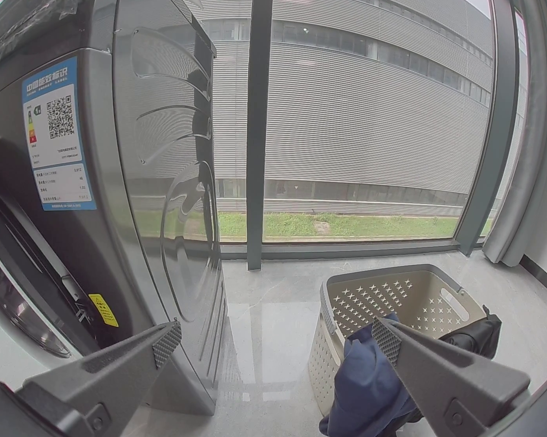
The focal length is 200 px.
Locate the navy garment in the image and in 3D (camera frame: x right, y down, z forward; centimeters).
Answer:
[367, 390], at (13.0, 23.6, 21.3)

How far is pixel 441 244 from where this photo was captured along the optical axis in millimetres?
1163

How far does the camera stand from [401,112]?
2.760 feet

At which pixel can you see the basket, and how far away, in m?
(399, 304), 0.539 m

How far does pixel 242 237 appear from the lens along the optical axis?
1.048 m

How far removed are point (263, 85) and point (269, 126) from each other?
0.720 ft

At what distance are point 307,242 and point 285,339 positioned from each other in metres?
0.576

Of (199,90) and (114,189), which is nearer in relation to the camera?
(114,189)

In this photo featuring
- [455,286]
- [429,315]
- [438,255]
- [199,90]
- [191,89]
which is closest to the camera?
[191,89]

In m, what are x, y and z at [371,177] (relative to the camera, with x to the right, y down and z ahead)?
(0.505, -0.212, 0.985)

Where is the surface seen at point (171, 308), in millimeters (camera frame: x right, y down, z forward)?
(-132, 116, 234)

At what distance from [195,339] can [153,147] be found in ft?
1.052

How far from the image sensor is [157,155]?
199 millimetres

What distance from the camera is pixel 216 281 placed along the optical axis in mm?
529

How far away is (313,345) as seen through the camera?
19.54 inches

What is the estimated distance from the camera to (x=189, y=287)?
0.307 m

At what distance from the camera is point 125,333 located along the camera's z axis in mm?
193

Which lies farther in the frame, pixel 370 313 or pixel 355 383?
pixel 370 313

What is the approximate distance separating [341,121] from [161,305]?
37.26 inches
